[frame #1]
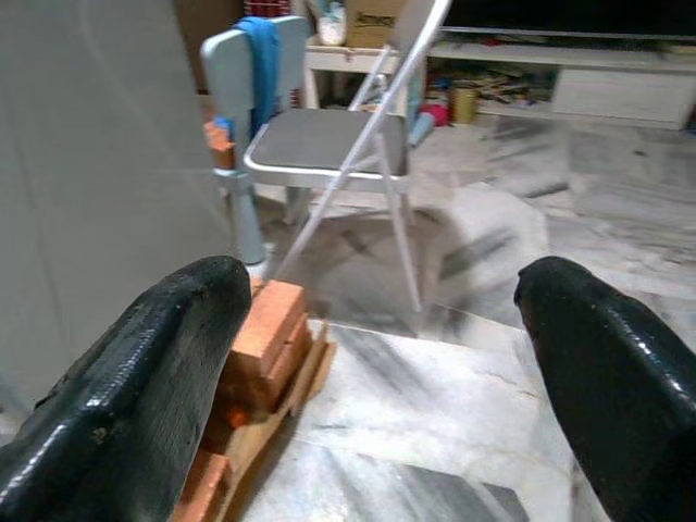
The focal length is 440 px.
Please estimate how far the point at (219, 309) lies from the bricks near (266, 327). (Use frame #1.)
That's roughly 0.842 metres.
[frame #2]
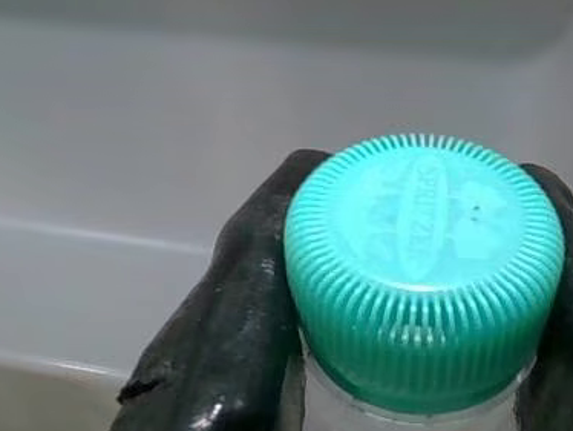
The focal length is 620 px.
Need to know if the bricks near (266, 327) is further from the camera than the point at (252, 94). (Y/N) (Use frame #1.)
N
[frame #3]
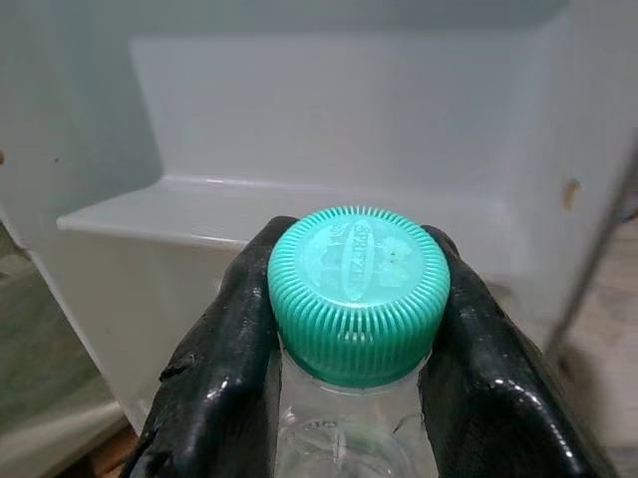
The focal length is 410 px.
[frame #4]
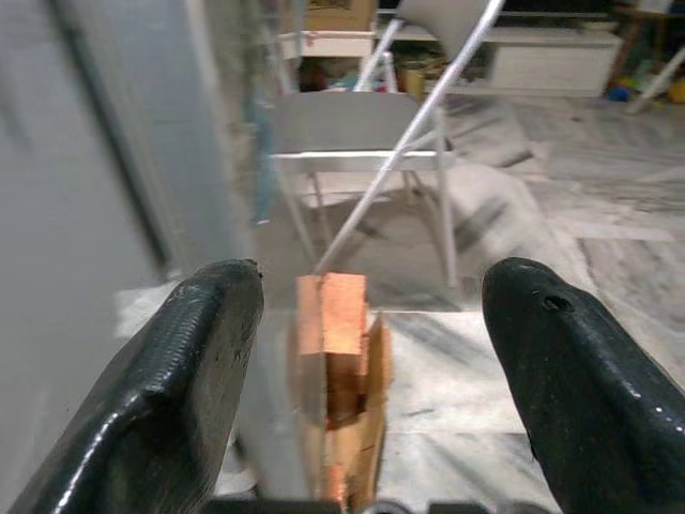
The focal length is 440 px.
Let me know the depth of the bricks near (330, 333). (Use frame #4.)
Depth: 0.821 metres.
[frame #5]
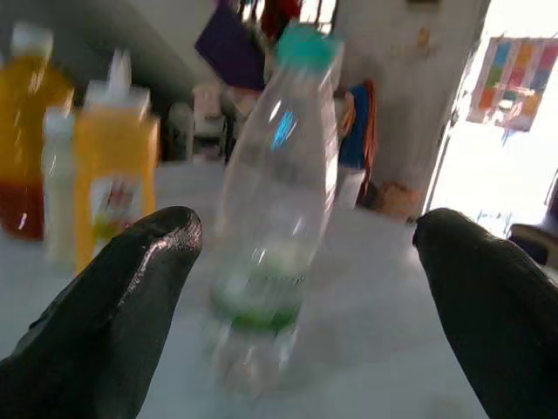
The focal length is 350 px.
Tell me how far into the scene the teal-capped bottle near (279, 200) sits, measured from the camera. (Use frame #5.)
Close to 0.177 metres.
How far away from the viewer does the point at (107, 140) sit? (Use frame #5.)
Close to 0.237 metres.
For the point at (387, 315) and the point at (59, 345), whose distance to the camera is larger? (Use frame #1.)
Looks like the point at (387, 315).
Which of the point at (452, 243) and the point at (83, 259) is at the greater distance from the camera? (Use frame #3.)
I think the point at (83, 259).
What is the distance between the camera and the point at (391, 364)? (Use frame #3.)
I'd estimate 0.066 metres.
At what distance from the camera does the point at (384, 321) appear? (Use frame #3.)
The depth is 0.063 metres.
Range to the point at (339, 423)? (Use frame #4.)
It's about 0.886 metres away.
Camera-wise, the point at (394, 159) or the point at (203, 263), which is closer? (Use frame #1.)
Closer: the point at (203, 263)
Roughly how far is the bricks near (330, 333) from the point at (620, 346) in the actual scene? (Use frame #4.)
~0.772 metres
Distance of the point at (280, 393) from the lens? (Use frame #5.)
Maybe 0.208 metres.
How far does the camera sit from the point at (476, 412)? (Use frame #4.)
Roughly 0.919 metres.
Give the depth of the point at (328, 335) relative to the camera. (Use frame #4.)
Close to 0.817 metres.
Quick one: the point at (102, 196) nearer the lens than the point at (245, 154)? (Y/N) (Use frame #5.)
N
